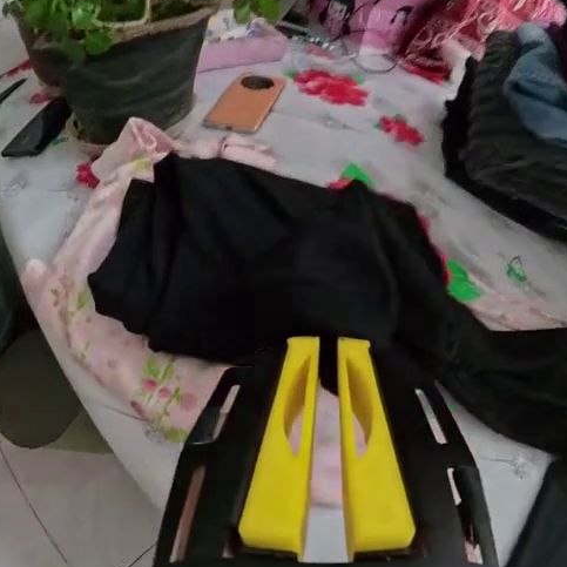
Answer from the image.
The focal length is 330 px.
camera depth of the spot at pixel column 200, row 308 (cm): 23.6
range to the spot at pixel column 167, row 163 (cm): 27.9
closer to viewer the spot at pixel column 547, row 167 vs the spot at pixel column 196, row 370: spot at pixel column 196, row 370
